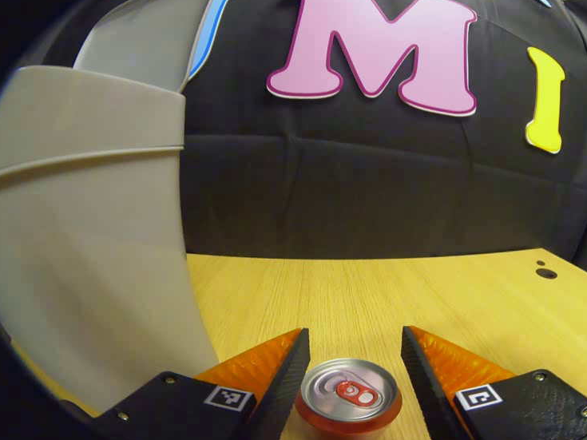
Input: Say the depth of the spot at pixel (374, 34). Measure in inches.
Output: 11.5
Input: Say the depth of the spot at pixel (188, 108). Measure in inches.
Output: 14.5
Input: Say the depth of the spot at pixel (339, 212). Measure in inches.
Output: 17.6
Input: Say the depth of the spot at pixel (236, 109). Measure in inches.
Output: 14.6
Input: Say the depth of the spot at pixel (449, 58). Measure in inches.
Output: 11.4
